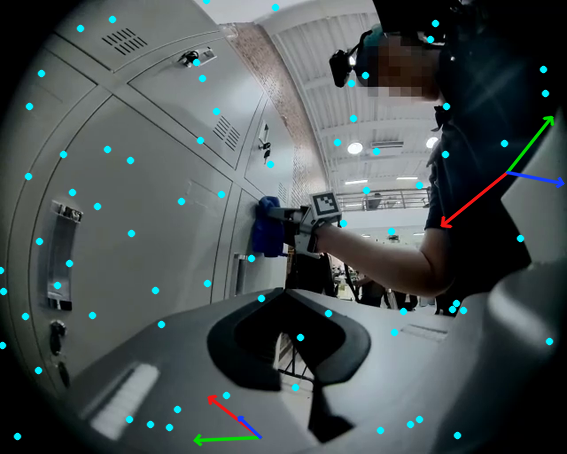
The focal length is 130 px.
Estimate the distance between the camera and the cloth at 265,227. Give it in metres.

about 0.352 metres

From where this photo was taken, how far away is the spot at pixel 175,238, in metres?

about 0.159 metres

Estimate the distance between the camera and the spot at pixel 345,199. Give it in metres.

about 5.277 metres

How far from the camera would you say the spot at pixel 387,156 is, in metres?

about 4.017 metres

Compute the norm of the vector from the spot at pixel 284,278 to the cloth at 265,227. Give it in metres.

about 0.231 metres

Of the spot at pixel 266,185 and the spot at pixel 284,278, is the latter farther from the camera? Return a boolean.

true

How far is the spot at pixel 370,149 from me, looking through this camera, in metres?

about 4.032 metres

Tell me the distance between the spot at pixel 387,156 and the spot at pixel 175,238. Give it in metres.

about 6.203 metres

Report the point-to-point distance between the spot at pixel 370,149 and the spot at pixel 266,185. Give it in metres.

about 5.583 metres

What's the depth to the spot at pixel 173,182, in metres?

about 0.156 metres

